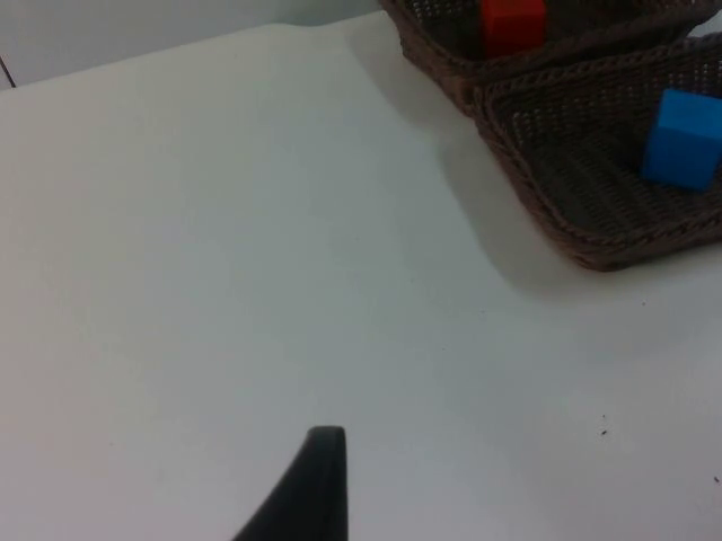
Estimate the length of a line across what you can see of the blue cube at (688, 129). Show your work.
Real span ≈ 6.8 cm
Endpoints: (676, 185), (696, 95)
Span in pixels = √((696 − 676)² + (185 − 95)²) = 92 px
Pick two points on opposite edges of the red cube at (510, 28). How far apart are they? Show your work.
Real span ≈ 5.4 cm
Endpoints: (483, 28), (545, 28)
Span in pixels = 545 − 483 = 62 px
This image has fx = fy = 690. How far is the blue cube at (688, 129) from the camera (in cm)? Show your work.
Distance from the camera = focal length × real span / span in pixels = 690 × 6.8 / 92 = 51.0 cm
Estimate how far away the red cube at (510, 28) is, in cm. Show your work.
Distance from the camera = focal length × real span / span in pixels = 690 × 5.4 / 62 = 60.1 cm
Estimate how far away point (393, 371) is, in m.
0.463
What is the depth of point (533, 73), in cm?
56.0
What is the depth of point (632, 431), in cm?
42.7
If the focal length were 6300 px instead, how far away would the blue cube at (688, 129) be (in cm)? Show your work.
Distance from the camera = focal length × real span / span in pixels = 6300 × 6.8 / 92 = 465.7 cm
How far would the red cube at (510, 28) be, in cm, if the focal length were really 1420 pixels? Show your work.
Distance from the camera = focal length × real span / span in pixels = 1420 × 5.4 / 62 = 123.7 cm
